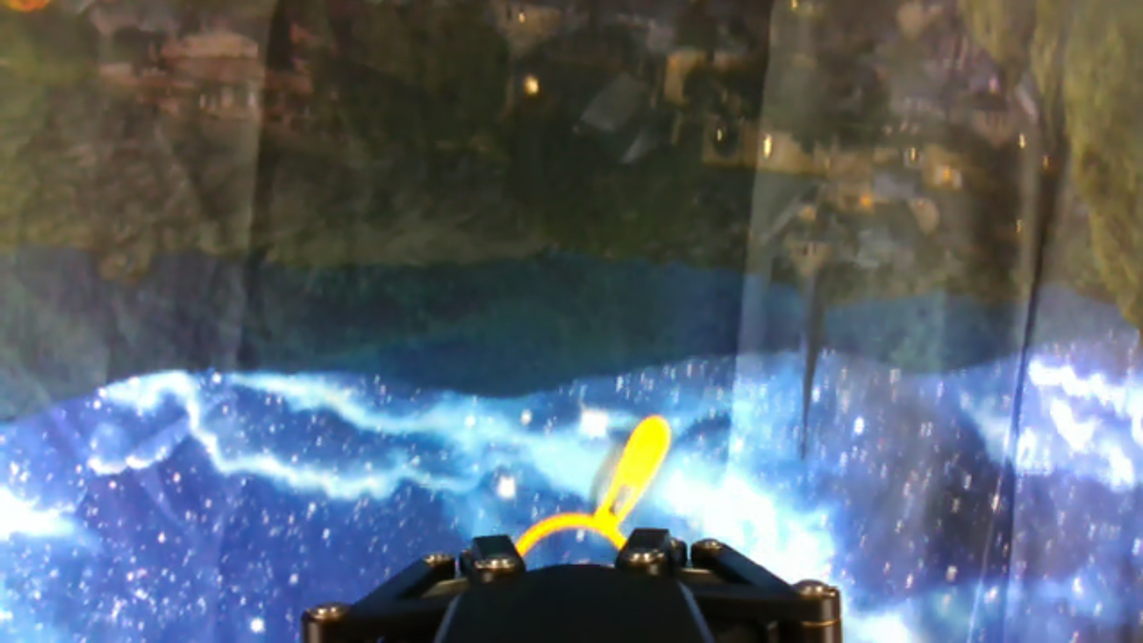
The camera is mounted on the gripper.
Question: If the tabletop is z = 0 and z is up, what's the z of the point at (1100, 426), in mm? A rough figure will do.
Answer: About 0 mm

